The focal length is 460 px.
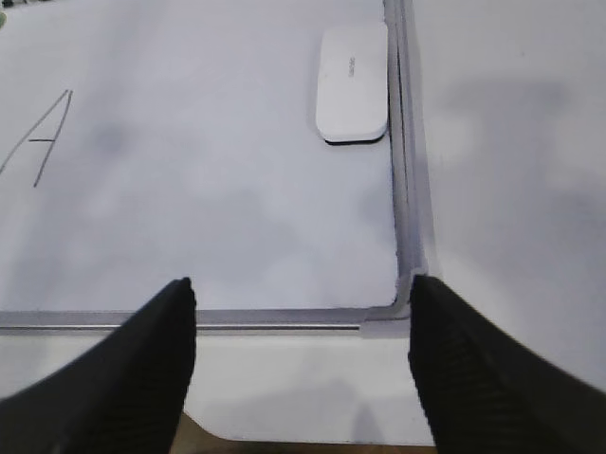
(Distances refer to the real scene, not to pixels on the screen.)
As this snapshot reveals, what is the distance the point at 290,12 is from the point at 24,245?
1.142ft

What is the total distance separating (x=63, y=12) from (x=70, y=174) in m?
0.25

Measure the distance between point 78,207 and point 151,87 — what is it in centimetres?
14.5

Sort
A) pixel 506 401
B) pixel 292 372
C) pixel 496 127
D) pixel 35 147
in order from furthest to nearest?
pixel 35 147
pixel 496 127
pixel 292 372
pixel 506 401

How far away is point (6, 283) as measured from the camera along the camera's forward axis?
404 mm

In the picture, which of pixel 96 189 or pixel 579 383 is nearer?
pixel 579 383

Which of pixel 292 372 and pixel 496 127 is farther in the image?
pixel 496 127

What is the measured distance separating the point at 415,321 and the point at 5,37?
0.64 m

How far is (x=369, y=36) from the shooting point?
42.5 cm

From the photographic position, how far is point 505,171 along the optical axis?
37.4 cm

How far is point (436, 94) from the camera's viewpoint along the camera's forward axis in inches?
16.40

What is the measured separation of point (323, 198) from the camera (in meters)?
0.39

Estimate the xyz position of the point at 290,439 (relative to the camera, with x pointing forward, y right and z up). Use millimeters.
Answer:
(318, -8, -141)

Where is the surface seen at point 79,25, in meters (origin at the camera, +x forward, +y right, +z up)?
(0.546, -0.264, 0.238)

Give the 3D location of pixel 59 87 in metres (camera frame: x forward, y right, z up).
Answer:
(0.504, -0.264, 0.151)

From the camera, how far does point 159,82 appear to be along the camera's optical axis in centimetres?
48.1

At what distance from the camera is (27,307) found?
0.39 m

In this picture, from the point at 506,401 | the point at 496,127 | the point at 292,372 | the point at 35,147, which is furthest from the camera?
the point at 35,147

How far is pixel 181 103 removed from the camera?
0.46 m

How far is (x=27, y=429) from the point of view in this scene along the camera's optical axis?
0.06 meters

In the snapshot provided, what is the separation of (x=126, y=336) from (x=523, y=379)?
0.228ft

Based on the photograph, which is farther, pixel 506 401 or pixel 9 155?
pixel 9 155

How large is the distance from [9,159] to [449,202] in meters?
0.42
